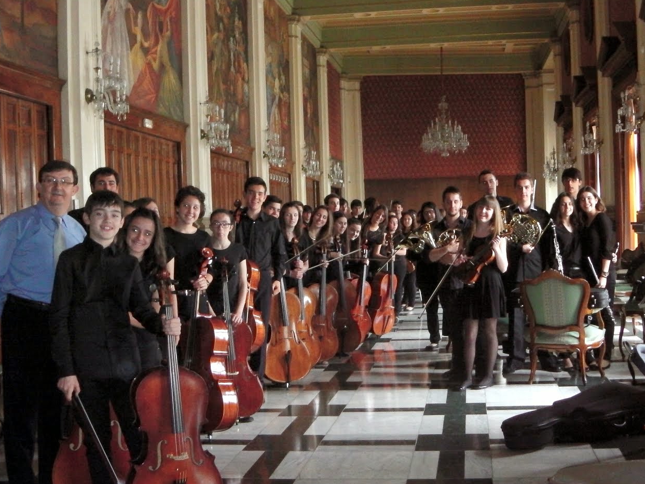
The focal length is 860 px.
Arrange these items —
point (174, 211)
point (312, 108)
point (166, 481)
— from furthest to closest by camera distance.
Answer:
point (312, 108) > point (174, 211) > point (166, 481)

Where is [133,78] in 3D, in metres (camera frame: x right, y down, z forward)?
(-2.12, -1.83, 9.69)

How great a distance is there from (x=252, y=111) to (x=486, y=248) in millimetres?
9003

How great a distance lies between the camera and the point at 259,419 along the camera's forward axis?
556 centimetres

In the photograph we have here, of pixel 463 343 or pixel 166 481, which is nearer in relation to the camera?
pixel 166 481

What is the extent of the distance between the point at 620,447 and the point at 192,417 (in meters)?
2.49

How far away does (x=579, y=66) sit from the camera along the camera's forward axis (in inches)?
652

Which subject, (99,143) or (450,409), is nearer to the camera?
(450,409)

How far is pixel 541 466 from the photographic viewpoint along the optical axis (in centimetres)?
427

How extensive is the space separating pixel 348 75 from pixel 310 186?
524 centimetres

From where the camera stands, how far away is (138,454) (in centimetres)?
331

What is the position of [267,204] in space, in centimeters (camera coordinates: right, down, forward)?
(-47, -32, 734)

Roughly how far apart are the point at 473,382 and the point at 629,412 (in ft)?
5.98

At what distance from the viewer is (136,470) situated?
329 cm

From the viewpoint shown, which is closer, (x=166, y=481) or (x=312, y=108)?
(x=166, y=481)

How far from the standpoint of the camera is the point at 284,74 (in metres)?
17.1

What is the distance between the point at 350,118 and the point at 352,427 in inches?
767

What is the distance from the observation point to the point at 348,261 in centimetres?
912

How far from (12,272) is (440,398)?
133 inches

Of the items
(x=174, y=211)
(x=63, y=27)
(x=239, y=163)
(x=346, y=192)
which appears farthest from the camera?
(x=346, y=192)

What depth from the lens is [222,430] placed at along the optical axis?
507 cm

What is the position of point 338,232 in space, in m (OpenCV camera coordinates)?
(0.15, -0.09, 8.33)

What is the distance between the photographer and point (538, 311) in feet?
21.0
